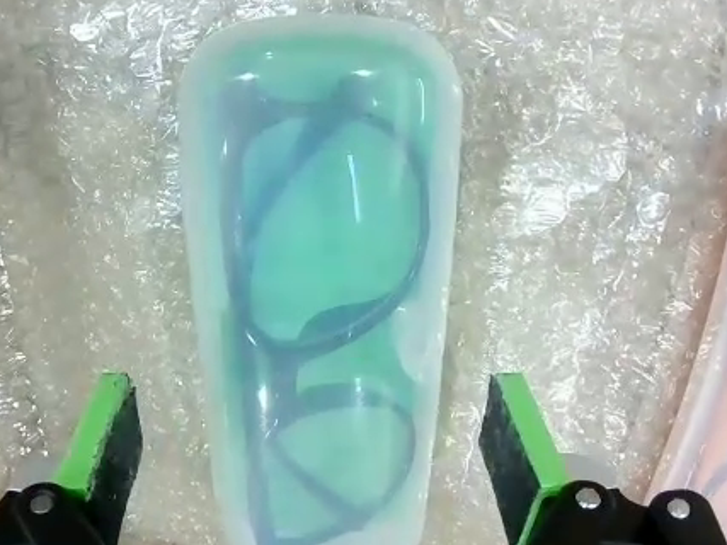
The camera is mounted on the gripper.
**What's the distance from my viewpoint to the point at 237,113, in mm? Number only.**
125

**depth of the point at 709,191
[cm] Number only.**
13.8

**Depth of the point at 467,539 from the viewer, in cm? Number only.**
19.8

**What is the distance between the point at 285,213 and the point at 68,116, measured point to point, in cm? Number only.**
7.4

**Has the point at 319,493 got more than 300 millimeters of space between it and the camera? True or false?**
false

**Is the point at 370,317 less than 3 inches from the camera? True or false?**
false

